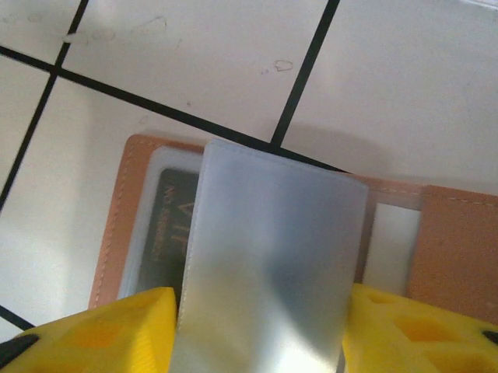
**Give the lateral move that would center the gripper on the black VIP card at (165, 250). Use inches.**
1.2 to the left

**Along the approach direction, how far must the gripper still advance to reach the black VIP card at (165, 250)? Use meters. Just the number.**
0.014

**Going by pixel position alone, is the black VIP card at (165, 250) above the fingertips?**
yes

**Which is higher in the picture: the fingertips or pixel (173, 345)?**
the fingertips

